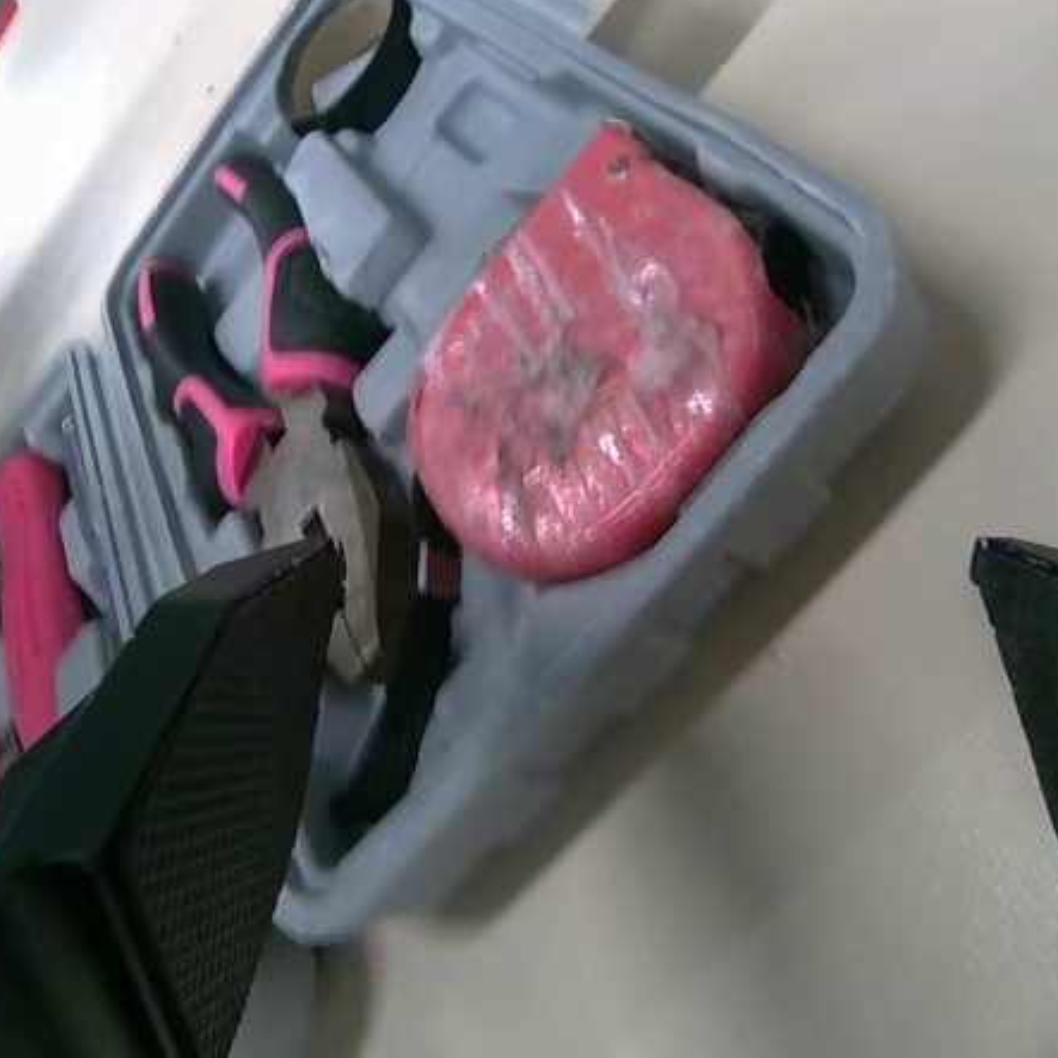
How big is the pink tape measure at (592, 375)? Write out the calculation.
True size ≈ 5.7 cm
Endpoints: (457, 538), (729, 211)
Size in pixels = sqrt((729 - 457)^2 + (538 - 211)^2) = 425 px
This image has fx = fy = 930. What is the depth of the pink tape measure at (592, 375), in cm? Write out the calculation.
Depth = focal length * true size / size in pixels = 930 * 5.7 / 425 = 12.5 cm
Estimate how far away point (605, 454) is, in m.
0.118
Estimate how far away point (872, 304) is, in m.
0.102
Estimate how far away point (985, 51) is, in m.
0.126
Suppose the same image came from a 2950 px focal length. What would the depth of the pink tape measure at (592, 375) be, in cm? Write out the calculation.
Depth = focal length * true size / size in pixels = 2950 * 5.7 / 425 = 39.6 cm
